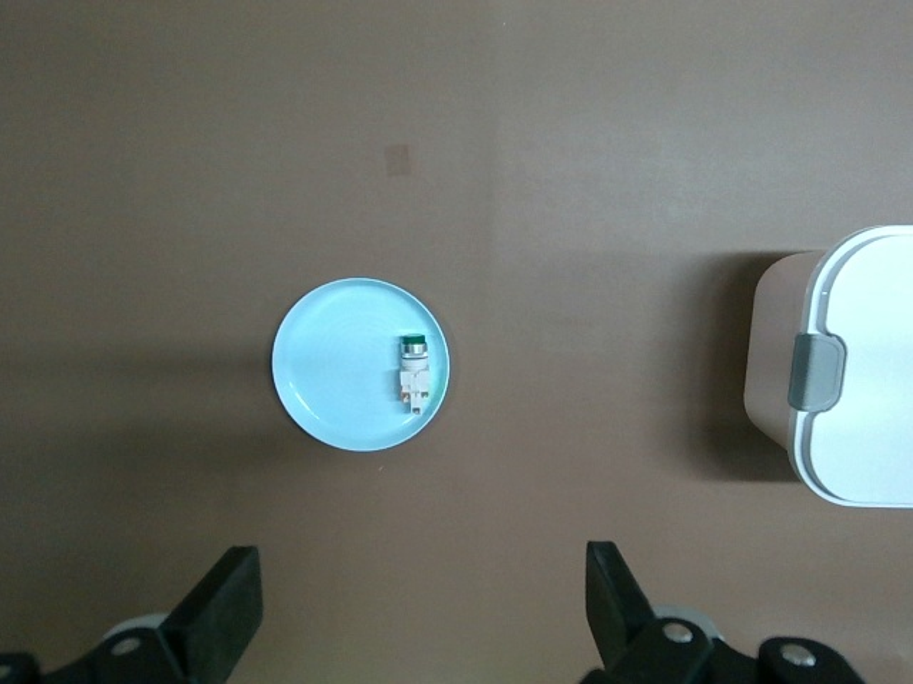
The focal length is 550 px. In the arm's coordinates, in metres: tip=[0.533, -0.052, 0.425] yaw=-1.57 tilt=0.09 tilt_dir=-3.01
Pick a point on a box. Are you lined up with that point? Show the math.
Box: pixel (856, 386)
Going straight down, the gripper lands at: (446, 335)
Offset right in the picture ~ 0.339 m
Offset up in the picture ~ -0.027 m
Picture right, in the arm's axes = (cos(yaw), sin(yaw)) = (cos(-1.57), sin(-1.57)) = (0.001, -1.000)
Picture up, in the arm's axes = (-sin(yaw), cos(yaw)) = (1.000, 0.001)
Move = offset right * picture right + offset up * picture up = 0.339 * (0.001, -1.000) + (-0.027) * (1.000, 0.001) = (-0.027, -0.339) m
Goal = tip + move = (0.533, -0.052) + (-0.027, -0.339) = (0.506, -0.391) m
Distance to move = sqrt((-0.027)**2 + (-0.339)**2) = 0.340 m
Lined up (within 0.02 m)? 0.340 >= 0.02, so no
